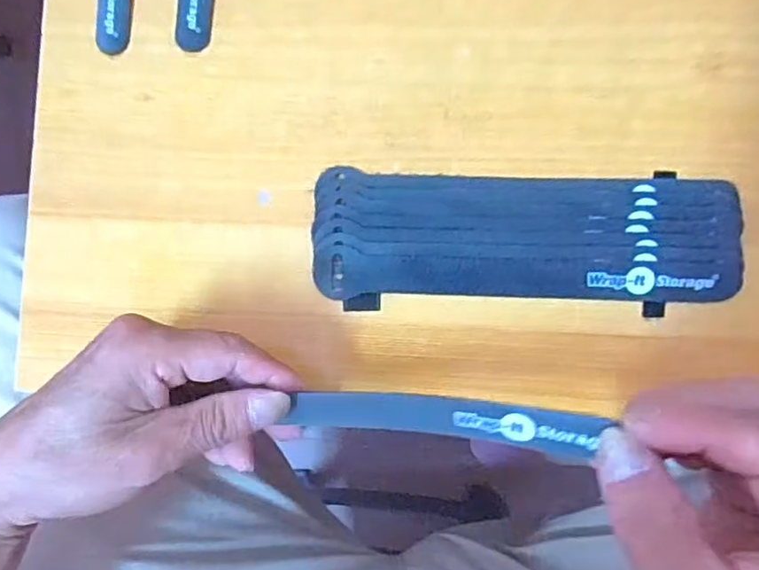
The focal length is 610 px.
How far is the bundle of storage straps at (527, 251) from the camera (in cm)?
30.6
